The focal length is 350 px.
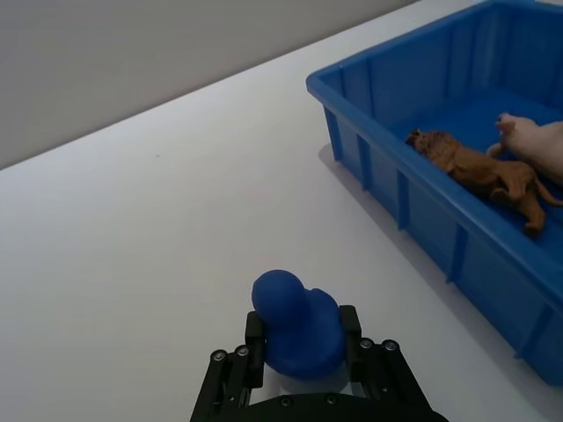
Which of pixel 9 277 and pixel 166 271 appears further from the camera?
pixel 9 277

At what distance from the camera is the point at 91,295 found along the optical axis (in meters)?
0.231

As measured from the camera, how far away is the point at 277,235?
246 millimetres

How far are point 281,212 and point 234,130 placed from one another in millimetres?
132

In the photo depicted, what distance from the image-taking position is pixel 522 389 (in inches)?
5.95

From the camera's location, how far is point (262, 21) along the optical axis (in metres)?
0.458

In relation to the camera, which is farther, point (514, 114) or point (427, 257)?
point (514, 114)

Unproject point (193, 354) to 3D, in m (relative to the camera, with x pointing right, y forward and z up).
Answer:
(-0.050, 0.193, -0.083)

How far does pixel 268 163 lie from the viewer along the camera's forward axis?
305 millimetres

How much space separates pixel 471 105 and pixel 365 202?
0.441 ft

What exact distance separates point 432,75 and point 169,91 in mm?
336

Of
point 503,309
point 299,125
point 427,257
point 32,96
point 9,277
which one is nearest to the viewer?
point 503,309

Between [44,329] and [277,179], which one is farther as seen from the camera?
[277,179]

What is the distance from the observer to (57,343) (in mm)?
211

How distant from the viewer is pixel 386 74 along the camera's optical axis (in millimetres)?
261

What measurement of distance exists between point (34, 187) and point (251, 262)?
0.269 metres

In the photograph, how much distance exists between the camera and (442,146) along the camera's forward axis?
21.6cm

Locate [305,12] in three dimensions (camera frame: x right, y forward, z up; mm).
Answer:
(31, 471, 264)

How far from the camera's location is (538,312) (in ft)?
0.415

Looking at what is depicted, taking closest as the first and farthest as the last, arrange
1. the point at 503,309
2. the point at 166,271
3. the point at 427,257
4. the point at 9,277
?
the point at 503,309
the point at 427,257
the point at 166,271
the point at 9,277

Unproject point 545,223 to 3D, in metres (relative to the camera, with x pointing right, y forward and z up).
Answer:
(0.151, 0.197, -0.010)

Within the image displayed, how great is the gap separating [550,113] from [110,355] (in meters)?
0.343

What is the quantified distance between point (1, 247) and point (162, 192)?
14.3 cm
